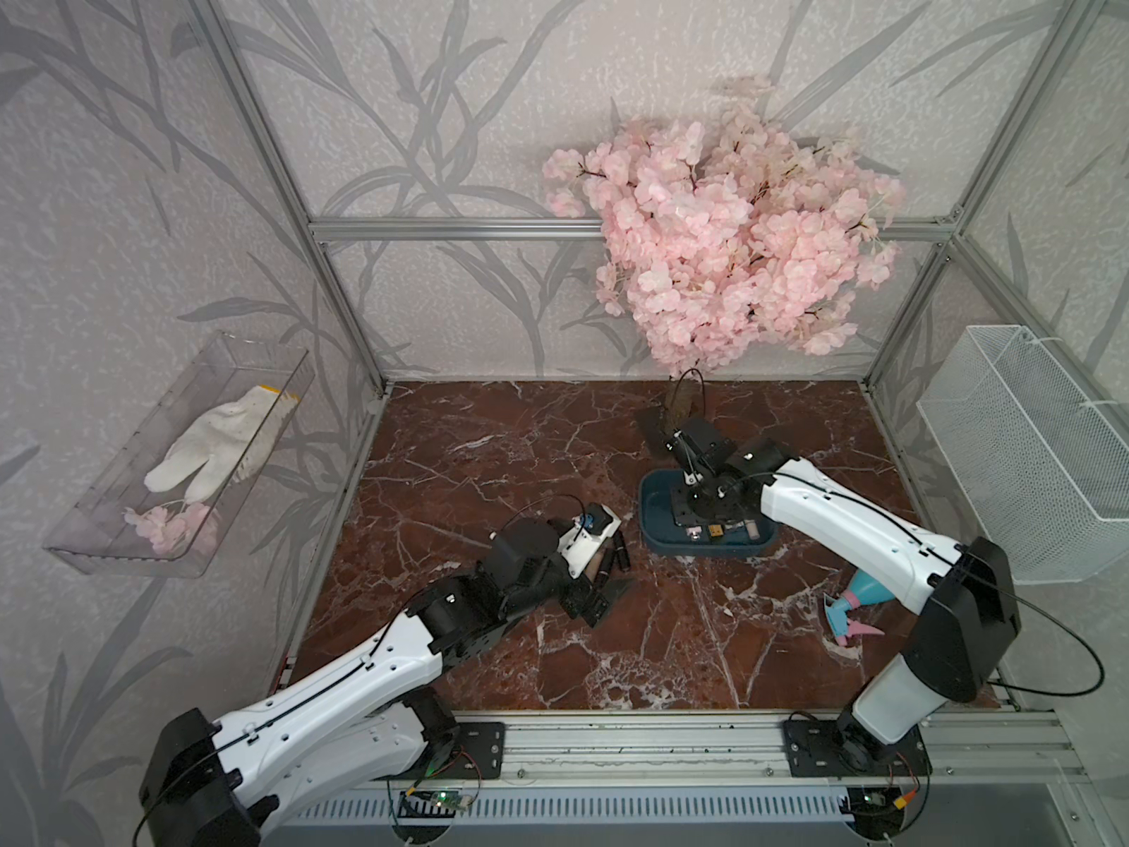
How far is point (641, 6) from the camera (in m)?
0.733
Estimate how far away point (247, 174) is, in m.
0.828
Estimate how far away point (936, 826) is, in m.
0.699
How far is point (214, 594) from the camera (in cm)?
76.4
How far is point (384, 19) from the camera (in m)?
0.738
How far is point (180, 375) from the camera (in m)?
0.694
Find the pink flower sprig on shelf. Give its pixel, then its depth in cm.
(195, 529), 56.9 cm
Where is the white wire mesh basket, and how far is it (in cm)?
(1067, 486), 61.5 cm
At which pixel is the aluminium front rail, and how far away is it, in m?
(993, 748), 0.768 m
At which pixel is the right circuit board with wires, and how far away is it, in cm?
(874, 812), 71.7 cm
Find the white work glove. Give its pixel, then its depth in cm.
(224, 442), 68.9 cm
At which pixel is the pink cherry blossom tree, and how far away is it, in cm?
(727, 229), 61.0 cm
